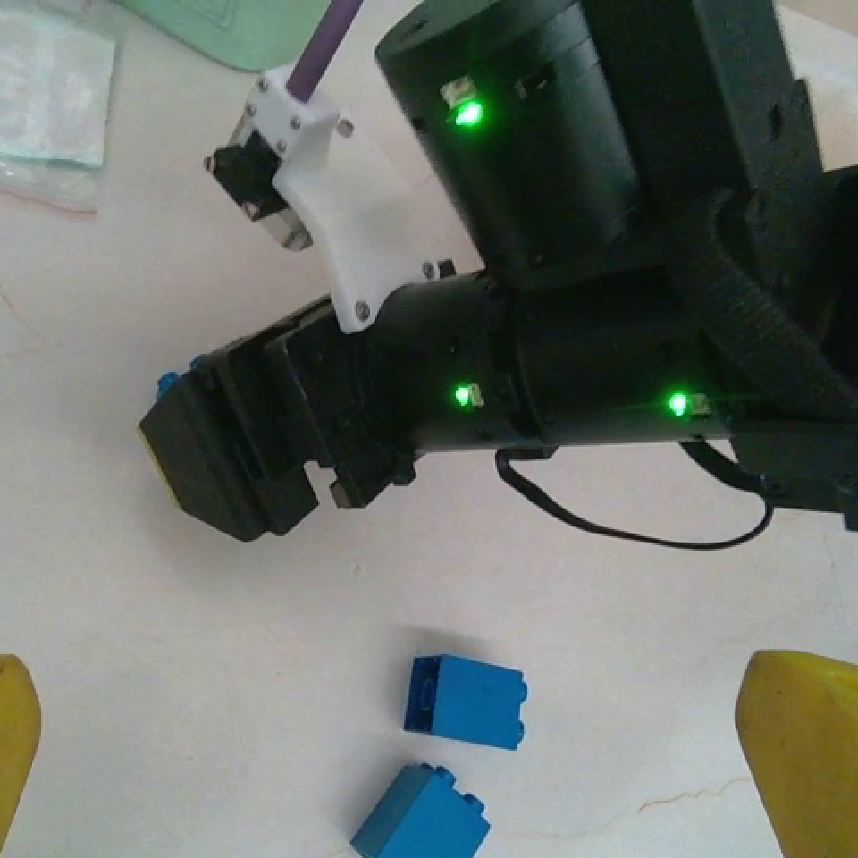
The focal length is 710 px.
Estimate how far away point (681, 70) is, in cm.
12.0
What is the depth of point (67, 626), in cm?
27.5
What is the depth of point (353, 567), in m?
0.320
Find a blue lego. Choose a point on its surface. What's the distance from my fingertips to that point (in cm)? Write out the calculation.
Where the fingertips would meet: pixel (386, 689), depth ≈ 9.4 cm
Blue lego: pixel (422, 821), depth ≈ 26.4 cm
Forward = object depth − fingertip depth = 26.4 − 9.4 = 17.0 cm
Right of the fingertips ≈ 1.7 cm
Down from the fingertips ≈ 11.4 cm
Straight-line distance = √(forward² + right² + down²) = √(17.0² + 1.7² + 11.4²) = 20.5 cm
